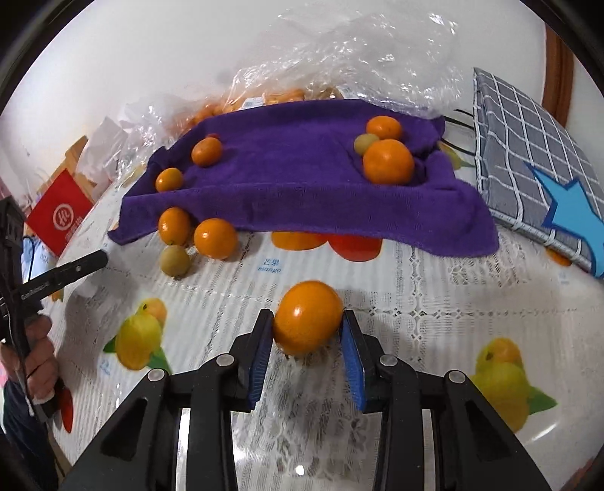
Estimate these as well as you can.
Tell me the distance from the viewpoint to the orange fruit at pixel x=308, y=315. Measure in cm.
It's 10.2 centimeters away.
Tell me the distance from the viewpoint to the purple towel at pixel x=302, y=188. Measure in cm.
It's 14.8 centimeters away.
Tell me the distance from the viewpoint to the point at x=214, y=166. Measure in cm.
It's 25.6 centimeters away.
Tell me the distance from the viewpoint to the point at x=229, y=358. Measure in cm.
It's 7.6 centimeters away.
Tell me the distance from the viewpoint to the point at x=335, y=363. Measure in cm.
It's 11.4 centimeters away.
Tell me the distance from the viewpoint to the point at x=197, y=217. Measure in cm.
It's 18.5 centimeters away.
